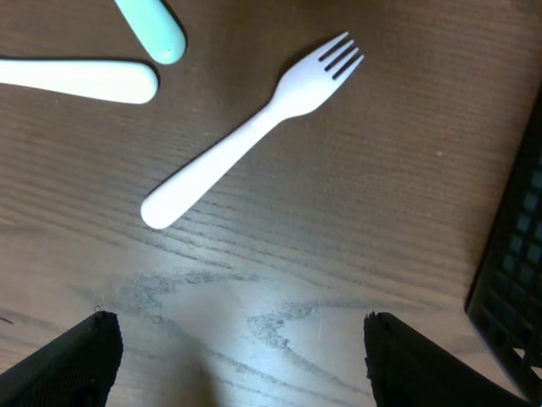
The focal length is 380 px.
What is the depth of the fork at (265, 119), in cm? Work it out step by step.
Real span ~ 15.9 cm
Opposite edges: (146, 222), (353, 45)
Span in the image = sqrt((353 - 146)**2 + (222 - 45)**2) = 272 px
Depth = focal length * real span / span in the image = 380 * 15.9 / 272 = 22.2 cm
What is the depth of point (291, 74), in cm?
20.6
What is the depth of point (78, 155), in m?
0.228
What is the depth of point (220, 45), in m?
0.210
